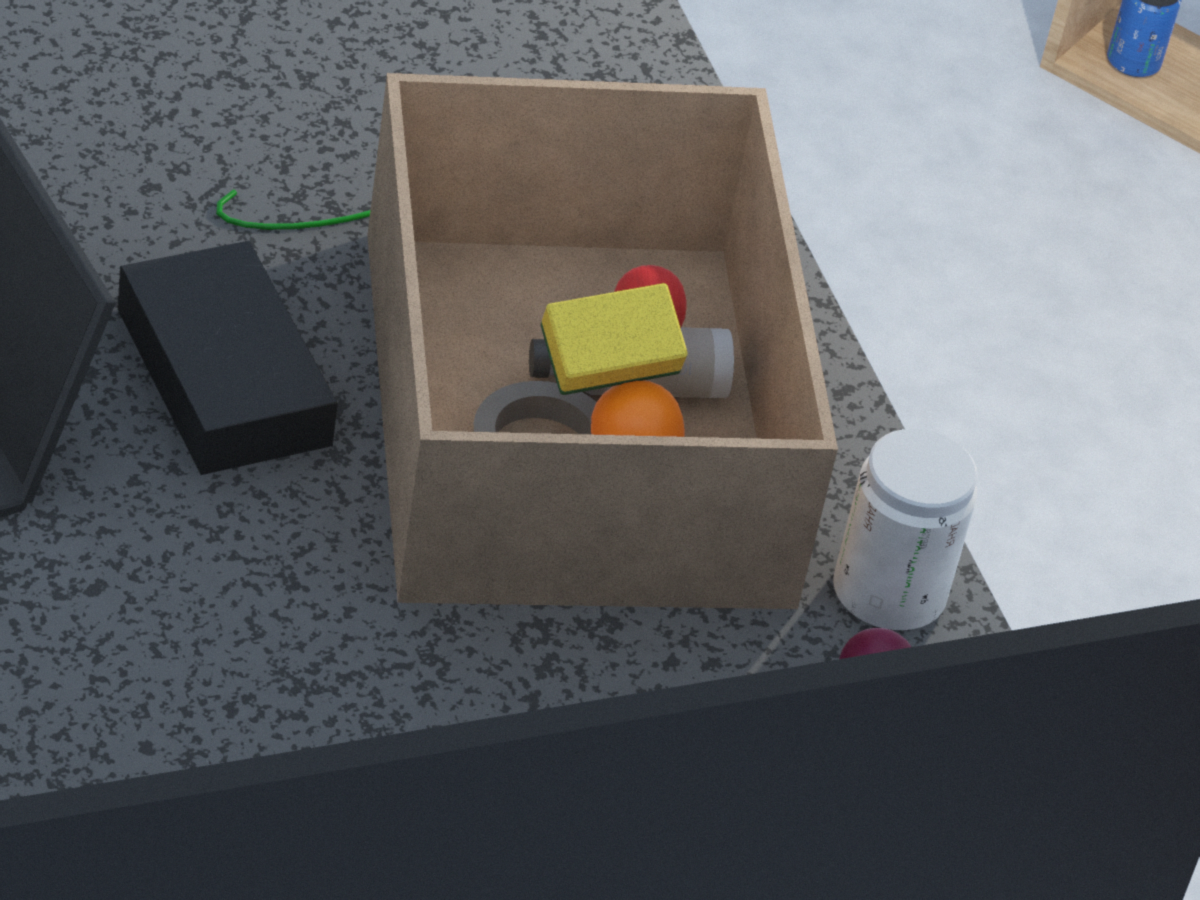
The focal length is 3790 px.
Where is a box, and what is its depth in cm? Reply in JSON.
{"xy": [226, 357], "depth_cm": 286.5}
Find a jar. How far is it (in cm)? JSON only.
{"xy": [906, 529], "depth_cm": 274.1}
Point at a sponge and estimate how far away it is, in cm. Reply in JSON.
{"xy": [613, 339], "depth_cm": 281.8}
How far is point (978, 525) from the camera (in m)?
4.060
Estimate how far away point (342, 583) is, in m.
2.783
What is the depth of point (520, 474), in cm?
269.3
